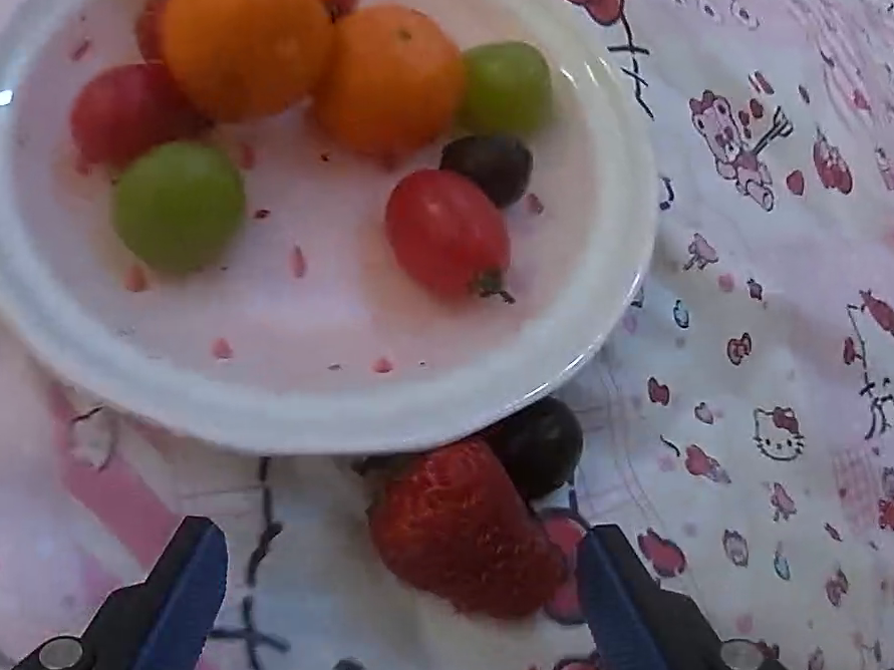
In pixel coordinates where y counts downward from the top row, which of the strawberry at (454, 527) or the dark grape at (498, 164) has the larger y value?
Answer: The strawberry
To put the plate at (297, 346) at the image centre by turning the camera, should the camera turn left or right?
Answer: Left
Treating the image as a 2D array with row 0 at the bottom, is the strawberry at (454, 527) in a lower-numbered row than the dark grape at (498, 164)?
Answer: Yes
